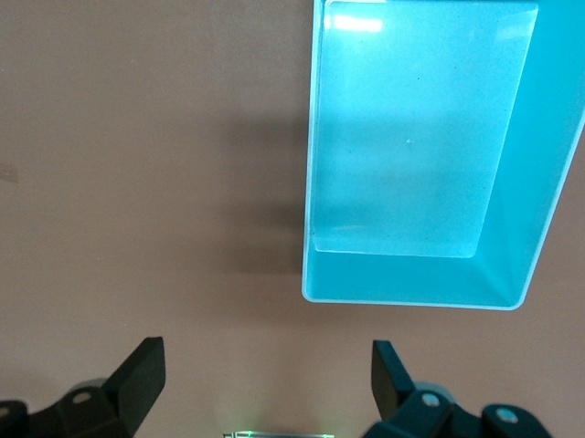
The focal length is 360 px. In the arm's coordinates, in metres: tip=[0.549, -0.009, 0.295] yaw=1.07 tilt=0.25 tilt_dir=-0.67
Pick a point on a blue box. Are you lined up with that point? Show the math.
Blue box: at (448, 104)
Going straight down, the gripper lands at: (293, 183)
Error right in the image: about 0.176 m
Error up in the image: about 0.094 m
Image right, in the arm's axes = (cos(yaw), sin(yaw)) = (cos(1.07), sin(1.07)) = (0.480, 0.877)
Image up, in the arm's axes = (-sin(yaw), cos(yaw)) = (-0.877, 0.480)
Move = error right * image right + error up * image up = 0.176 * (0.480, 0.877) + 0.094 * (-0.877, 0.480) = (0.002, 0.199) m
New position = tip + move = (0.549, -0.009) + (0.002, 0.199) = (0.551, 0.190) m
Distance to move = sqrt(0.002^2 + 0.199^2) = 0.199 m
Lined up (within 0.02 m)? 0.199 >= 0.02, so no
